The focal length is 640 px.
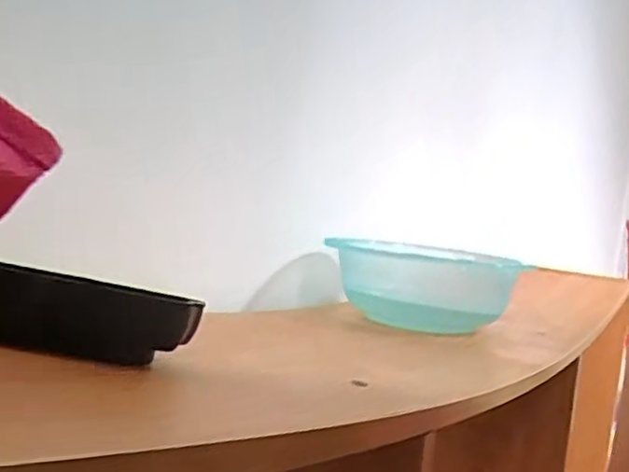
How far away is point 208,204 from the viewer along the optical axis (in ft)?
1.503

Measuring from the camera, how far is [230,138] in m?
0.412

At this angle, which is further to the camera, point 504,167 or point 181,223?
point 504,167

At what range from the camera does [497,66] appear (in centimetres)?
64.3

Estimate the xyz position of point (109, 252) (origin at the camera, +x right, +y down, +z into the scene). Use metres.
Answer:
(-0.142, 0.011, 0.445)

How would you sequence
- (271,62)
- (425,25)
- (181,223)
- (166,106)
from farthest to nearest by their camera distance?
(425,25) > (181,223) > (271,62) > (166,106)

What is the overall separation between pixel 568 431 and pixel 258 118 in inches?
17.22

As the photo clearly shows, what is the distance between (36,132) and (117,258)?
12.58 inches

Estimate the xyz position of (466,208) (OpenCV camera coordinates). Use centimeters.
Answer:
(16.6, -3.0, 70.0)

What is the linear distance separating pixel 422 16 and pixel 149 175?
270mm

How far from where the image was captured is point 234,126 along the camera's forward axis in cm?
40.3

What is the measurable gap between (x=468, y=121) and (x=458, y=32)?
0.101 metres

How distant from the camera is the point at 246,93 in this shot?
1.243 feet

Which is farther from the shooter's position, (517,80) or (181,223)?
(517,80)

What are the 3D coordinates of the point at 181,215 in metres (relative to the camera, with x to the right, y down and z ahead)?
(-0.093, -0.014, 0.449)

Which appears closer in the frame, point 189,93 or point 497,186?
point 189,93

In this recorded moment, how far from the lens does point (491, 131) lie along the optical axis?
67.7 cm

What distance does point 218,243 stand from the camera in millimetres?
508

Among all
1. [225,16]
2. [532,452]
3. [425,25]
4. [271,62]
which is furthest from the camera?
[532,452]

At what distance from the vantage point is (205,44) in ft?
0.950

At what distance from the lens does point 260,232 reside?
54.0cm

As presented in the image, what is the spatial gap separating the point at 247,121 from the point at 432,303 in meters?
0.235

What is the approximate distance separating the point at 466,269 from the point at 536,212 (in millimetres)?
282
